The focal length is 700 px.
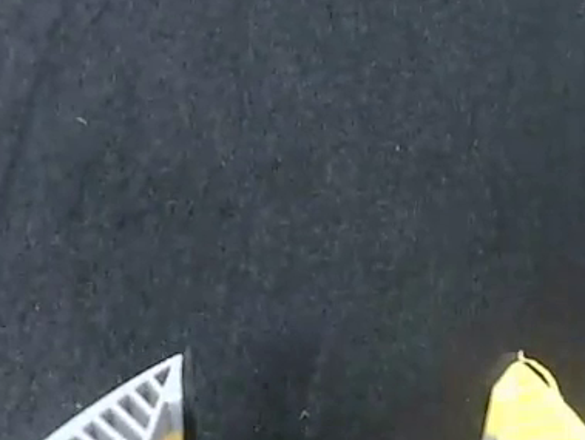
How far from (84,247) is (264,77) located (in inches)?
2.56

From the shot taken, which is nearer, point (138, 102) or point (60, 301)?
point (60, 301)

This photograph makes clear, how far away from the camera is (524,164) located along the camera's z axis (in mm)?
189

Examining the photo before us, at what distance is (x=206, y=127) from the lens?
18.0cm

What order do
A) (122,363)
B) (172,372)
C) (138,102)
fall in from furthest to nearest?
(138,102), (122,363), (172,372)

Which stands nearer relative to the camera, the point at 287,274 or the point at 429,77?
the point at 287,274

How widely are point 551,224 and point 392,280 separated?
44 millimetres

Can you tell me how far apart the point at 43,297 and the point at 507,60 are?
13.6cm

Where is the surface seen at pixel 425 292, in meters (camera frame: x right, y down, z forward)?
(0.032, 0.018, 0.173)

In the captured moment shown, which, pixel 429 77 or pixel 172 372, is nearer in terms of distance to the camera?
pixel 172 372

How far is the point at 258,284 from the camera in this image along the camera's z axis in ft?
0.55

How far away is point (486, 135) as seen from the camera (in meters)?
0.19

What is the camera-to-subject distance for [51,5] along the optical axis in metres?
0.19

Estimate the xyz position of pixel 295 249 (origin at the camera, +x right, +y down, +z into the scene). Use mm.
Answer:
(1, 7, 172)

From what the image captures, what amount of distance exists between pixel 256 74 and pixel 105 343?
0.08 meters

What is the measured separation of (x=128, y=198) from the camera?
17.1cm

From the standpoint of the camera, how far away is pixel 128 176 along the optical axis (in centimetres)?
17.3

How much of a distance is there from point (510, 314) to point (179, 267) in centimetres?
8.1

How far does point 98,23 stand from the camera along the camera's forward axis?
0.611ft

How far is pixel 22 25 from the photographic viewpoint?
0.600 ft

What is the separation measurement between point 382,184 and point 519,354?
2.07 inches

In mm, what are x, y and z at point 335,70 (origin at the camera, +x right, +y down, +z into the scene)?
(11, -39, 191)

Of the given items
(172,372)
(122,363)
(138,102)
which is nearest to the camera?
(172,372)
